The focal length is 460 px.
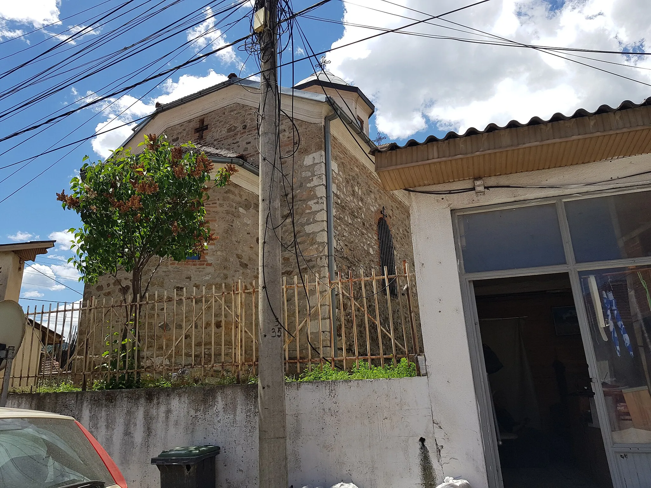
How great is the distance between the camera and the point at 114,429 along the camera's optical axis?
574 centimetres

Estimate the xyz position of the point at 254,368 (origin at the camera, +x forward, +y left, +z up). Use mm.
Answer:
(5746, 880, -1538)

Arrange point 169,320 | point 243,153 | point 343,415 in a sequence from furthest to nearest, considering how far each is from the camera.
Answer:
point 243,153, point 169,320, point 343,415

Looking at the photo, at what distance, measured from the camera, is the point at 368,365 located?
5230 millimetres

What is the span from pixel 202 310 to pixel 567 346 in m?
6.09

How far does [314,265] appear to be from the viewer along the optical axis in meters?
8.50

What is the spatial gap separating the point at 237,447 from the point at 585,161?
4860 mm

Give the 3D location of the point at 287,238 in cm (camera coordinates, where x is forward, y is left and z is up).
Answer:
(924, 76, 10)

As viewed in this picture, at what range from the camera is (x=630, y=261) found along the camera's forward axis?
4621 mm

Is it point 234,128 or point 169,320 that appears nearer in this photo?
point 169,320

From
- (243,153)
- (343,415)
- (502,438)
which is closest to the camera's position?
(343,415)

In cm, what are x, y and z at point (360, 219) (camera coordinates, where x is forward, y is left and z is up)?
(1009, -76, 54)

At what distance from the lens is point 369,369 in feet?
17.2

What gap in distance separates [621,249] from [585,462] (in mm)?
2774

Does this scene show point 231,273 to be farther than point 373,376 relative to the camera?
Yes

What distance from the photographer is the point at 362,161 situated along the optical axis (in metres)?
10.8

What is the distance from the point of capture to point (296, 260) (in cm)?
918

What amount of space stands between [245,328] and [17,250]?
6.04 meters

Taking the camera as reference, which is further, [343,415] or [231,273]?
[231,273]

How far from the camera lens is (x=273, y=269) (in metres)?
4.32

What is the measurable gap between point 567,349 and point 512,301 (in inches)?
46.2

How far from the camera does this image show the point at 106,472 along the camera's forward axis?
9.34 feet

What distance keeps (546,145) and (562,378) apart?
15.5ft
